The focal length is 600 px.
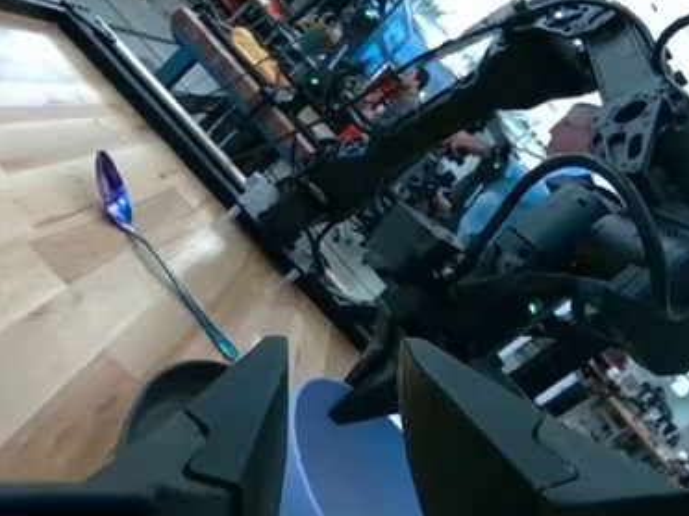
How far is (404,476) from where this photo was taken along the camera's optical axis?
15.12 inches

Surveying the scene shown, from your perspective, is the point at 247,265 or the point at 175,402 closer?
the point at 175,402

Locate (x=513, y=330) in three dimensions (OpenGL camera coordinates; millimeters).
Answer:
(95, -41, -346)

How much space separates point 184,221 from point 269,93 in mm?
1305

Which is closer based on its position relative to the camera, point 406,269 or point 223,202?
point 406,269

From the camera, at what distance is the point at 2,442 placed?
0.261 metres

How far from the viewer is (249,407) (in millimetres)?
76

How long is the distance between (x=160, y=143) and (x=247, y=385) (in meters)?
0.691

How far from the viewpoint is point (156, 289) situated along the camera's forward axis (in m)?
0.474

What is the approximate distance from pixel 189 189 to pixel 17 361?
0.416 m

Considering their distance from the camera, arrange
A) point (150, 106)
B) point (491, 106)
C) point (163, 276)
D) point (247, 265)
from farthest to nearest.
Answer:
point (150, 106) → point (247, 265) → point (491, 106) → point (163, 276)

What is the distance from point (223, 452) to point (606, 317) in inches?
12.37

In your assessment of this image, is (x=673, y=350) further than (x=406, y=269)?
No

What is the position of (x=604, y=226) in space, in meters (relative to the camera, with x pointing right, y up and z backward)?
(0.149, 0.018, -0.359)

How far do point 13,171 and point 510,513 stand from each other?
0.448 meters

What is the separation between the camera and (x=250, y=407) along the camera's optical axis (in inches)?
3.01

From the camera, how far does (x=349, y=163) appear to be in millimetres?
714

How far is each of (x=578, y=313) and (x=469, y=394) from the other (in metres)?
0.295

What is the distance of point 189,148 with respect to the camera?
75.3 cm

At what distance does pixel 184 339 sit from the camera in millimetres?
453

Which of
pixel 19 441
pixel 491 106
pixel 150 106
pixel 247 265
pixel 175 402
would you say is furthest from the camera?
pixel 150 106

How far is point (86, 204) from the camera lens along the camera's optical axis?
47.2cm

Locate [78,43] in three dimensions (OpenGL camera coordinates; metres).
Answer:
(-0.330, 0.266, -0.719)
